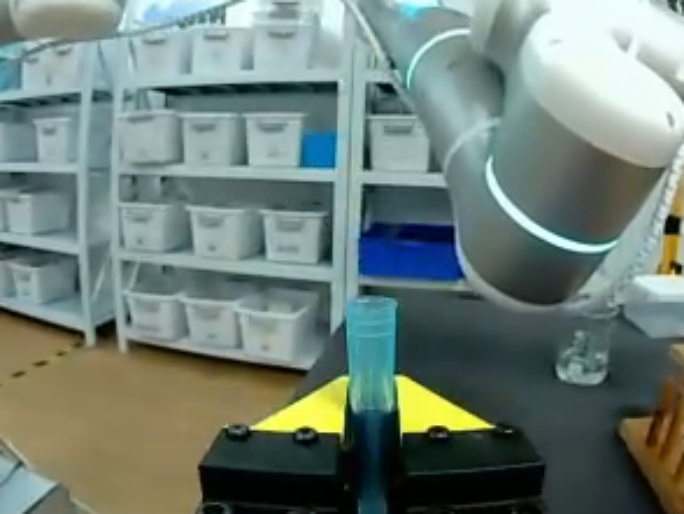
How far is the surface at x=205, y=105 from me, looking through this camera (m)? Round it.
2.52 m
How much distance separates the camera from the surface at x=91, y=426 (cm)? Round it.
162 cm
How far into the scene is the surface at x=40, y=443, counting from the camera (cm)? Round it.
143 cm
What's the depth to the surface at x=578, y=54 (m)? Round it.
0.22 m
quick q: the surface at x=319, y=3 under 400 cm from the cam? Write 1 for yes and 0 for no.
1
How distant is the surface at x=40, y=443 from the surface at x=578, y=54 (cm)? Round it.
189 cm
